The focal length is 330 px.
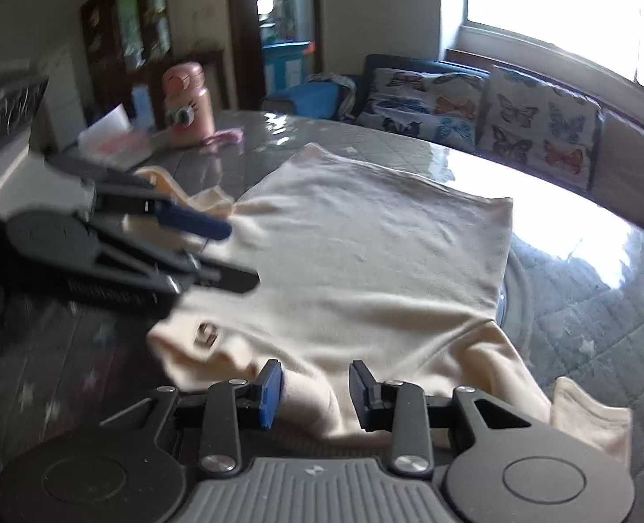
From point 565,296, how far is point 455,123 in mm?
1443

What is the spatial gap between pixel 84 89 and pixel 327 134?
15.651 feet

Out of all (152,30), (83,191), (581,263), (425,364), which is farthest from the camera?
(152,30)

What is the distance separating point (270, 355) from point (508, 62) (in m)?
2.52

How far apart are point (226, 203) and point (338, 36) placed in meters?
2.04

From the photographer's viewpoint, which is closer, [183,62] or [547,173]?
[547,173]

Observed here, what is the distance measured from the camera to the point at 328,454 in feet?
0.53

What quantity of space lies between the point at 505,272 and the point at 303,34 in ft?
14.16

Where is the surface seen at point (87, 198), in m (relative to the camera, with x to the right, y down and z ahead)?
(-0.130, -0.038, 0.148)

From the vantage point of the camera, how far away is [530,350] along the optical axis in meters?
0.21

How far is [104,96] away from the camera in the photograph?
335.1 centimetres

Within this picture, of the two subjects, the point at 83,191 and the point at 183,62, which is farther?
the point at 183,62

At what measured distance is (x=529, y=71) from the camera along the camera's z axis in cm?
155.8

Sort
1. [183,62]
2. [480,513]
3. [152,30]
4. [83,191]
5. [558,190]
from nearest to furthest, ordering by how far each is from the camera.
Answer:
1. [480,513]
2. [83,191]
3. [558,190]
4. [183,62]
5. [152,30]

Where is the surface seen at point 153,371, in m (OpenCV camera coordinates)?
(-0.119, 0.076, 0.200)

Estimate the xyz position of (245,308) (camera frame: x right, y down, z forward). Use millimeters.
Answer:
(-58, 35, 244)

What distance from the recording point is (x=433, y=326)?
22.5 centimetres

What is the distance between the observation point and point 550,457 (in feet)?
0.15

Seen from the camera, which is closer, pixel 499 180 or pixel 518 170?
pixel 499 180

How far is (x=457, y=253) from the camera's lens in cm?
29.6

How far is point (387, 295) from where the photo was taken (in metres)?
0.26

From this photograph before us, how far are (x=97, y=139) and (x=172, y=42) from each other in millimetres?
2943

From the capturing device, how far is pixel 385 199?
368mm
